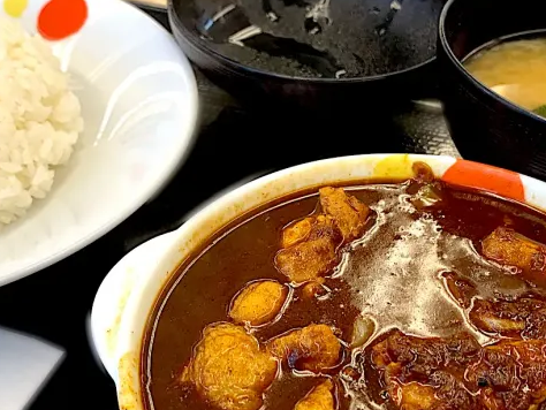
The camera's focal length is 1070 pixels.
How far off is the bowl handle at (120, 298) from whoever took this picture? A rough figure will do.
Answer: The depth is 28 centimeters.
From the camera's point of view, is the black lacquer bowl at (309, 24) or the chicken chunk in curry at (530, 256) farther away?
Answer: The more distant is the black lacquer bowl.
